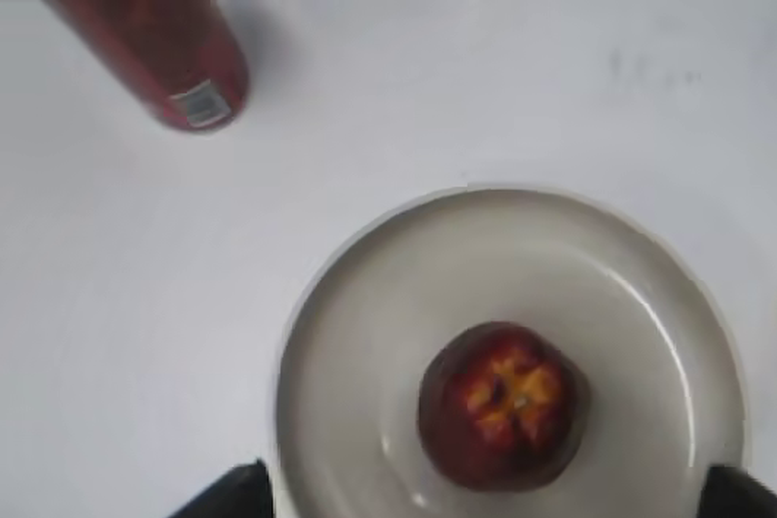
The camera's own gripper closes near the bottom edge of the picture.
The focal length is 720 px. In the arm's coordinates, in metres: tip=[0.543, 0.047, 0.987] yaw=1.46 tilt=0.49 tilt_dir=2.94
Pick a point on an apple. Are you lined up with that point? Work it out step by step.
Apple: at (503, 406)
Where the gripper would land: (454, 456)
Offset right in the image ≈ 0.018 m
Offset up in the image ≈ 0.019 m
Image right, in the arm's axes = (cos(yaw), sin(yaw)) = (cos(1.46), sin(1.46)) = (0.111, 0.994)
Image up, in the arm's axes = (-sin(yaw), cos(yaw)) = (-0.994, 0.111)
Move = offset right × image right + offset up × image up = 0.018 × (0.111, 0.994) + 0.019 × (-0.994, 0.111) = (-0.017, 0.020) m
Target = tip + move = (0.543, 0.047) + (-0.017, 0.020) = (0.526, 0.067) m
Length of the move = √((-0.017)² + 0.020²) = 0.026 m
Lined up (within 0.02 m)? 0.026 ≥ 0.02, so no
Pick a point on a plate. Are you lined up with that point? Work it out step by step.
Plate: at (643, 365)
Where the gripper would land: (454, 456)
Offset right in the image ≈ 0.091 m
Offset up in the image ≈ 0.039 m
Image right, in the arm's axes = (cos(yaw), sin(yaw)) = (cos(1.46), sin(1.46)) = (0.111, 0.994)
Image up, in the arm's axes = (-sin(yaw), cos(yaw)) = (-0.994, 0.111)
Move = offset right × image right + offset up × image up = 0.091 × (0.111, 0.994) + 0.039 × (-0.994, 0.111) = (-0.029, 0.095) m
Target = tip + move = (0.543, 0.047) + (-0.029, 0.095) = (0.514, 0.142) m
Length of the move = √((-0.029)² + 0.095²) = 0.099 m
Lined up (within 0.02 m)? 0.099 ≥ 0.02, so no
